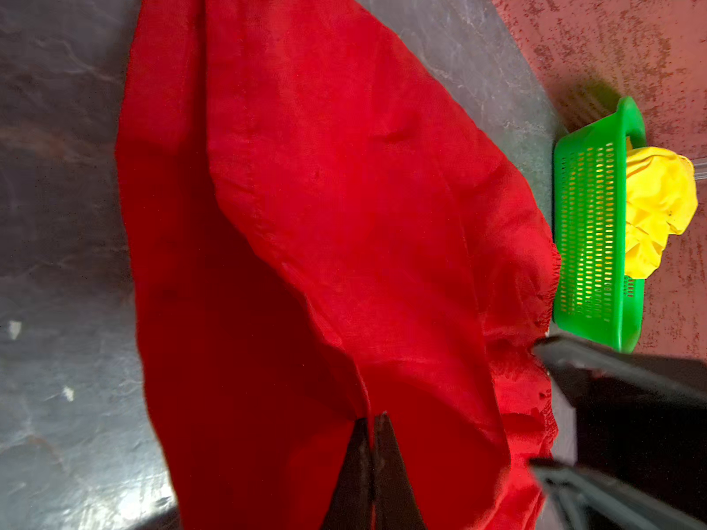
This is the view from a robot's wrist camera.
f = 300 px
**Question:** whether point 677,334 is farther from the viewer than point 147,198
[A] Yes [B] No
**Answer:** [A]

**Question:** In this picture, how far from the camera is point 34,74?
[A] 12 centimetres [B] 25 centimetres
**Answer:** [A]

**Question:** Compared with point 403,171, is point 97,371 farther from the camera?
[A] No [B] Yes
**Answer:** [A]

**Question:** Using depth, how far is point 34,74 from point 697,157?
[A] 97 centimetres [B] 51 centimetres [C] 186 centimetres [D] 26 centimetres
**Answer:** [A]

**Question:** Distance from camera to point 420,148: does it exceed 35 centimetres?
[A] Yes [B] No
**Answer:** [B]

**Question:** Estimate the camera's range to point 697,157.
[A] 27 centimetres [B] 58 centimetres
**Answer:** [B]

